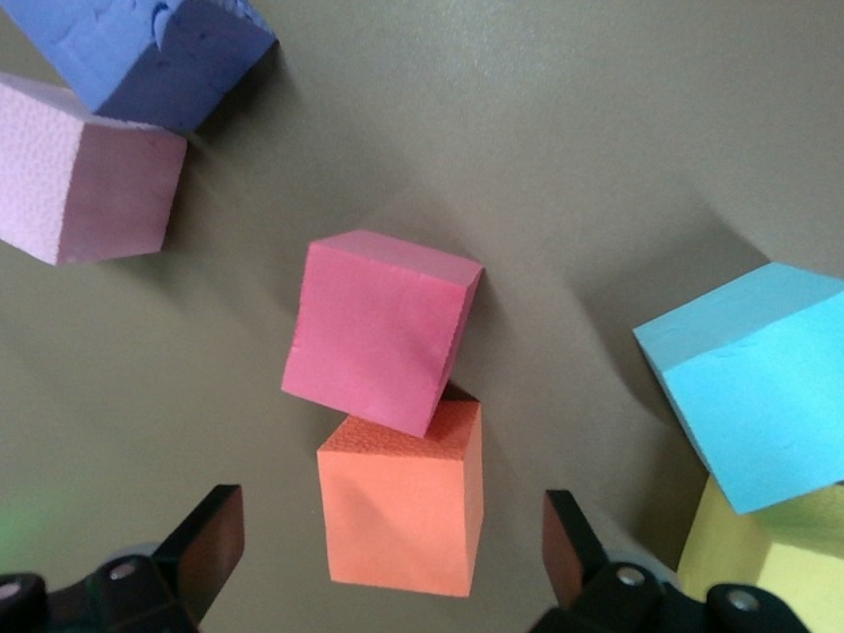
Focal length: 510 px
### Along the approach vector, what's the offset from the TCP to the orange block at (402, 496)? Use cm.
About 3.4 centimeters

